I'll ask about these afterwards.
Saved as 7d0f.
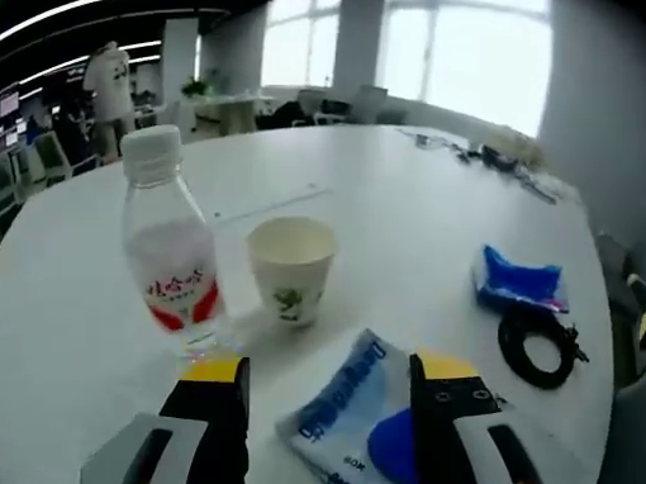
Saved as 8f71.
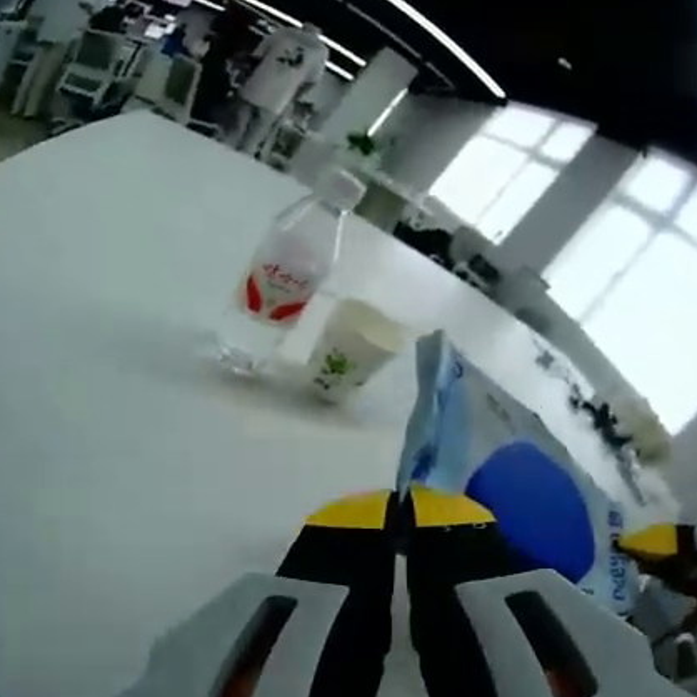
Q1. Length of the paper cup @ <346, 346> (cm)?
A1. 9.6 cm

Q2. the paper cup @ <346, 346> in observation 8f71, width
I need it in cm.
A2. 5.6 cm

